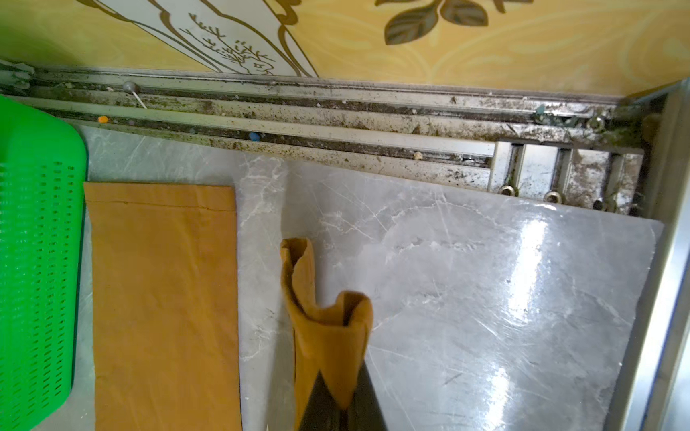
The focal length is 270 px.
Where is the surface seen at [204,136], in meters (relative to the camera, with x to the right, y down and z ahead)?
(-0.142, -0.074, 0.267)

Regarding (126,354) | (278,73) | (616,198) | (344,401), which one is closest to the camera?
(344,401)

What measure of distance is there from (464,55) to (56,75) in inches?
18.62

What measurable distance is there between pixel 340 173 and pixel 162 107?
221mm

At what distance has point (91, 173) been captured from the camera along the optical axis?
282 millimetres

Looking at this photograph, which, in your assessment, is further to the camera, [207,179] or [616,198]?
[207,179]

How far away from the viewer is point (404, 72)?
0.693ft

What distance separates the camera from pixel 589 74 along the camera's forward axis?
173 mm

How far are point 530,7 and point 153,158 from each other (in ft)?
1.030

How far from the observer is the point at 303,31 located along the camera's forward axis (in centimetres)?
18.1

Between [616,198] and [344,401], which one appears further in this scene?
[616,198]

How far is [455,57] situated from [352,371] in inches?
7.42

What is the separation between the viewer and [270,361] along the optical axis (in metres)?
0.250

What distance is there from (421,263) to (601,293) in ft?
0.375

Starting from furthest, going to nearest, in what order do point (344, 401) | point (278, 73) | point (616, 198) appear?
1. point (278, 73)
2. point (616, 198)
3. point (344, 401)

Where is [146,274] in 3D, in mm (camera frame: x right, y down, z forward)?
(-205, 57, 271)

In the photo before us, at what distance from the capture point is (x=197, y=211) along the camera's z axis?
0.821 feet

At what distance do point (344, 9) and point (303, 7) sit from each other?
2.4 cm

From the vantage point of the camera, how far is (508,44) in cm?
16.2

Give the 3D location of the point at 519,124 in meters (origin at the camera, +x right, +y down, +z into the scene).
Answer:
(0.134, -0.066, 0.214)

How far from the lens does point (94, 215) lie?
0.910 ft

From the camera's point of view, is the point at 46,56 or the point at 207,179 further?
the point at 46,56

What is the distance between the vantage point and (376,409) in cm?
6.5
